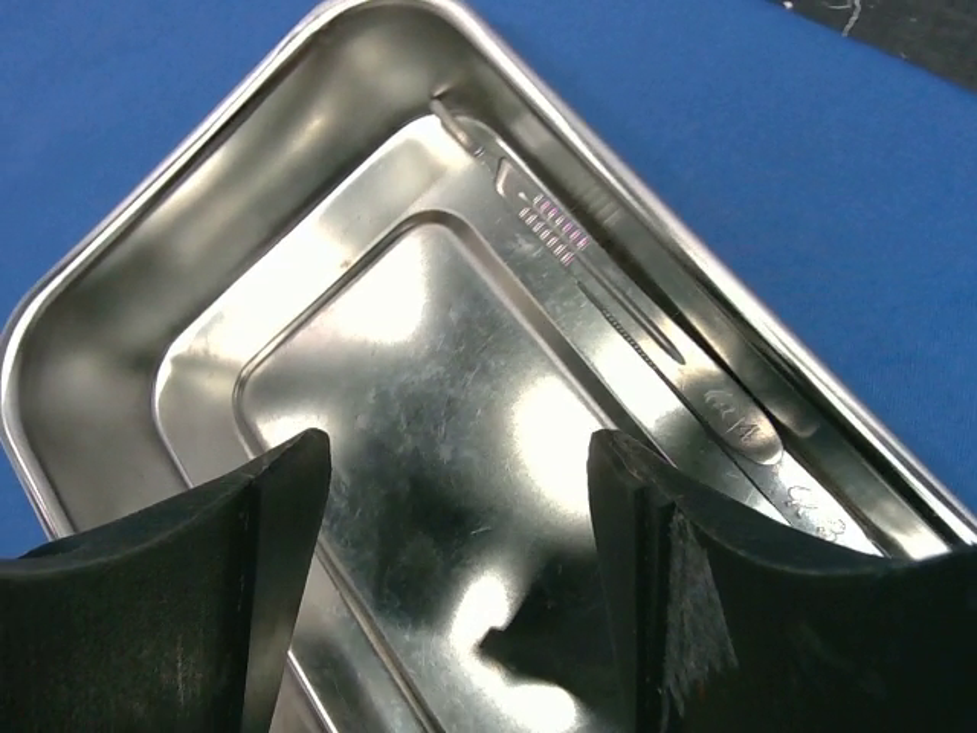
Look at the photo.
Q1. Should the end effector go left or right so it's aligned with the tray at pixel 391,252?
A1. Looks like left.

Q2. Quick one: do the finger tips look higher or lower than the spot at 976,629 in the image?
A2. The finger tips are higher in the image.

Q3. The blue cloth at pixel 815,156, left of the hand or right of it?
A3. It's right for the blue cloth at pixel 815,156.

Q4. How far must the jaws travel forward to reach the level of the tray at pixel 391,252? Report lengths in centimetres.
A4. About 6.1 centimetres along the axis.

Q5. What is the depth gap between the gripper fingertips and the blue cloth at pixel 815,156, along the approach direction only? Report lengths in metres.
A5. 0.053 metres forward.

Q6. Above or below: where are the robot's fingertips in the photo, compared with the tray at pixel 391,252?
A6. The robot's fingertips appear below the tray at pixel 391,252 in the photo.

